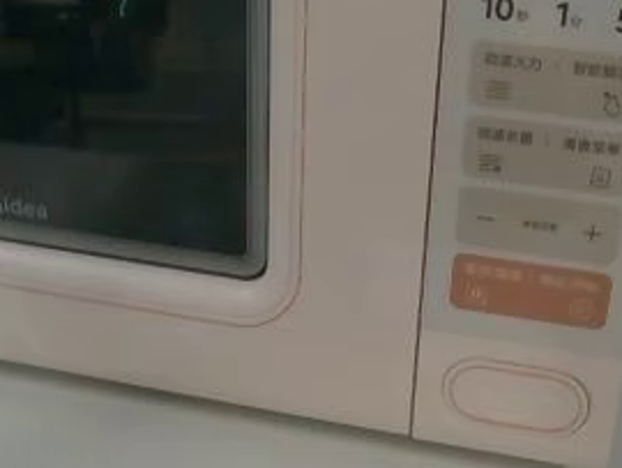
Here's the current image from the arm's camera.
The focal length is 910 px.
Prompt: Along the viewing direction, how far away is the spot at pixel (141, 1)?
A) 0.345 m B) 0.544 m C) 0.219 m D) 0.139 m
Response: A

Prompt: Along the viewing direction, how far away is the spot at pixel (429, 160)?
A) 0.326 m B) 0.164 m C) 0.082 m
Response: A

Prompt: Along the viewing direction, how far away is the spot at pixel (323, 266)?
A) 0.357 m B) 0.834 m C) 0.546 m
Response: A

Prompt: Along the viewing direction, how far away is the spot at pixel (5, 187)?
A) 0.787 m B) 0.399 m
Response: B

Prompt: Along the viewing direction, how far away is the spot at pixel (143, 10)?
A) 0.080 m B) 0.722 m C) 0.347 m D) 0.166 m
Response: C

Prompt: Along the viewing direction, how far away is the spot at pixel (577, 65)?
A) 0.594 m B) 0.297 m
Response: B

